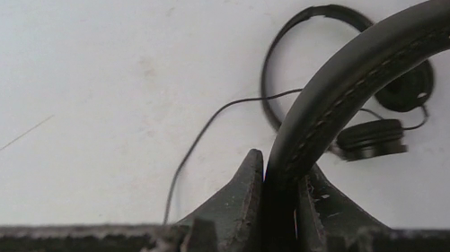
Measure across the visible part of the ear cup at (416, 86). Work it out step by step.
Actual size ≈ 5.8 cm
Edge pixels: (385, 106), (434, 76)
Size in the image = √((434 - 385)² + (106 - 76)²) = 57 px
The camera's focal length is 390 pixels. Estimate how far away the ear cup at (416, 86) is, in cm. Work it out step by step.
Depth = focal length × actual size / size in the image = 390 × 5.8 / 57 = 39.7 cm
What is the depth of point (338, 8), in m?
0.43
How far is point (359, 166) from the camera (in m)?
0.42
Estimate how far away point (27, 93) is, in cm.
35.4
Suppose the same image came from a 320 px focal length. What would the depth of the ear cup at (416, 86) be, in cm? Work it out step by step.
Depth = focal length × actual size / size in the image = 320 × 5.8 / 57 = 32.6 cm
